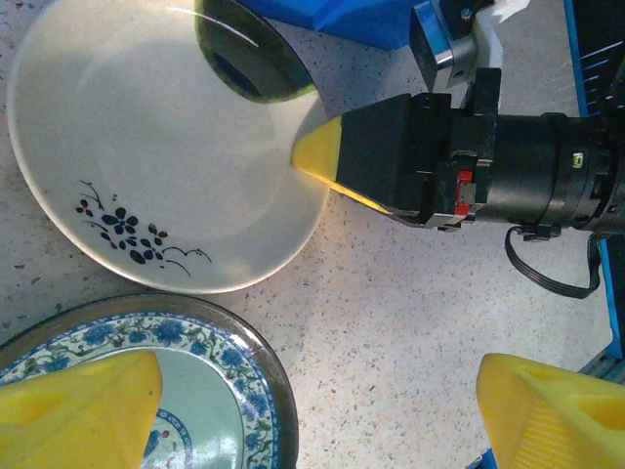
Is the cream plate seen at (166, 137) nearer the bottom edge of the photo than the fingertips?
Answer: no
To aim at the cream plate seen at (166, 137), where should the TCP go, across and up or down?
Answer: left by 0.075 meters, then up by 0.030 meters
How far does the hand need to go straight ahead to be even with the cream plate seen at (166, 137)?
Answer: 0.119 meters
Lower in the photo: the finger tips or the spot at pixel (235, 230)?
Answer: the finger tips
